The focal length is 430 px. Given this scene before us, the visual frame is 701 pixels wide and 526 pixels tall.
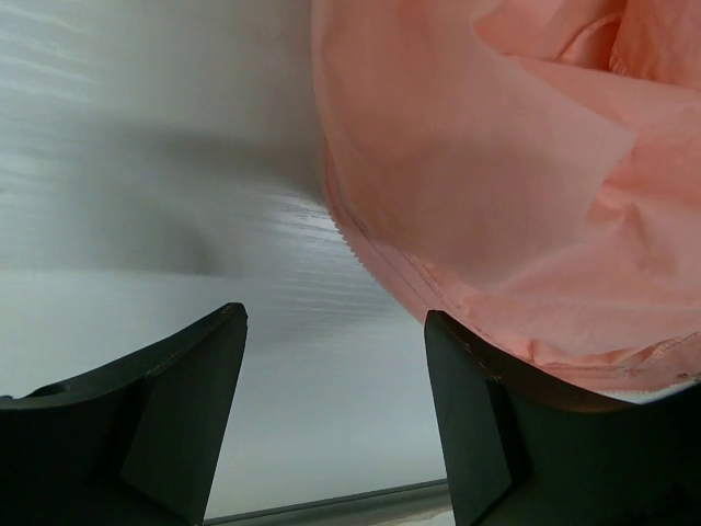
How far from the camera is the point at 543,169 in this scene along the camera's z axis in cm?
14.0

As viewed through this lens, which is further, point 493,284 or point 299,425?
point 299,425

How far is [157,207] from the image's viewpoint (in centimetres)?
13.6

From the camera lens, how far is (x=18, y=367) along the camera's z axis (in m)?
0.153

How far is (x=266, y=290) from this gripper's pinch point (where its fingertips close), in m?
0.035

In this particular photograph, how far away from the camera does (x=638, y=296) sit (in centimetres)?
17.9

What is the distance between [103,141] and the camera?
0.394 ft

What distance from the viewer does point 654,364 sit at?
0.241 meters

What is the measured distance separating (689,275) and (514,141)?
0.306ft

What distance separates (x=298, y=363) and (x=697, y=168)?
0.173 meters

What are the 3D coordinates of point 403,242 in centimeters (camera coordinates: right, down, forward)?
(2.0, -0.9, 16.6)

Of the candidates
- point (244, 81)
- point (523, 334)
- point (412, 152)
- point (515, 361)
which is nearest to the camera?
point (515, 361)

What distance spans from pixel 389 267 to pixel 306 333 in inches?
1.86

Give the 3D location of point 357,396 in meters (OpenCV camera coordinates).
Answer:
(0.004, 0.070, 0.232)

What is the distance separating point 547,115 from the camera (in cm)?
13.2

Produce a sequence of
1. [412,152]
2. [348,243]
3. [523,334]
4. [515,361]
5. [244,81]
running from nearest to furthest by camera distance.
[515,361] < [244,81] < [412,152] < [348,243] < [523,334]

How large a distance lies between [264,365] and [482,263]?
0.105 meters

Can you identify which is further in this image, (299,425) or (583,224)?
(299,425)

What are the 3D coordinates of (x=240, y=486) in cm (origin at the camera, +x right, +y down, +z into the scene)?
(-6.3, 12.6, 24.6)

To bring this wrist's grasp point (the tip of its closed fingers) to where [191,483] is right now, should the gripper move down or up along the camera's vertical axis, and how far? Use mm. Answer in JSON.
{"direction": "down", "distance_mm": 35}

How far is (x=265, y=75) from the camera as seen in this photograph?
12.4 cm

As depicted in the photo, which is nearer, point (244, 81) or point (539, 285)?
point (244, 81)

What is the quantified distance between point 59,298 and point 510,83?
161 mm

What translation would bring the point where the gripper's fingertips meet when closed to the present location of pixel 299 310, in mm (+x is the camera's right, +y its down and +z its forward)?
(-15, 2, 33)

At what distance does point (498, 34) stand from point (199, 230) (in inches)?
4.65

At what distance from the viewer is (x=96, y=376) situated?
0.084m

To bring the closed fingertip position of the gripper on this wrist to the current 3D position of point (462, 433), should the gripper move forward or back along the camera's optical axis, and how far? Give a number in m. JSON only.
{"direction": "back", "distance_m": 0.052}
